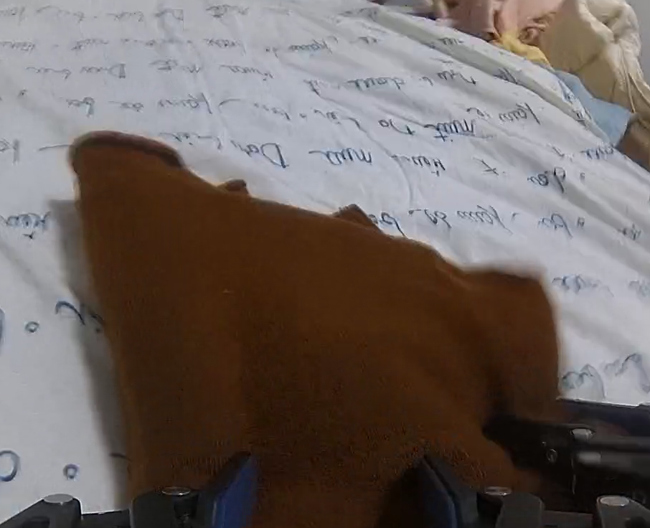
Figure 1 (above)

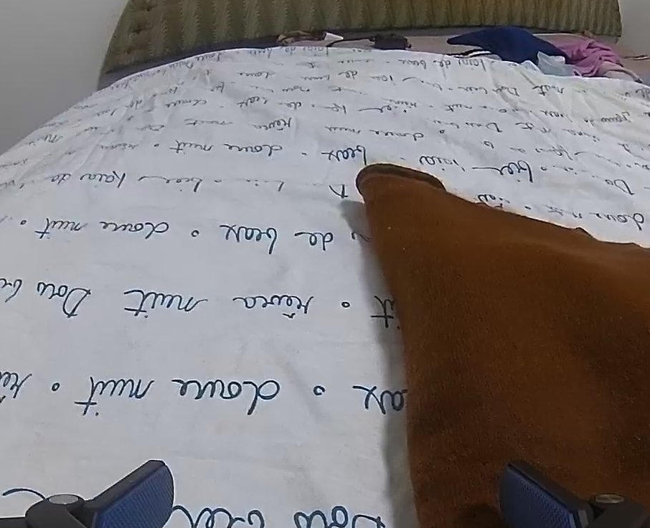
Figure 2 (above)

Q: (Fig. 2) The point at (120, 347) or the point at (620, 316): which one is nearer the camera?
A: The point at (620, 316).
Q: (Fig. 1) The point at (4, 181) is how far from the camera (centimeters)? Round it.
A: Approximately 25 cm.
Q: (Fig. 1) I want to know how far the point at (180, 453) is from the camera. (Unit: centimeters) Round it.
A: Approximately 14 cm.
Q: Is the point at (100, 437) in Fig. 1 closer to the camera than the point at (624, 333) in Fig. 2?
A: Yep.
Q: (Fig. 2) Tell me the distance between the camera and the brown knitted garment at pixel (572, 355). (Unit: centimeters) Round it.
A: Approximately 20 cm.
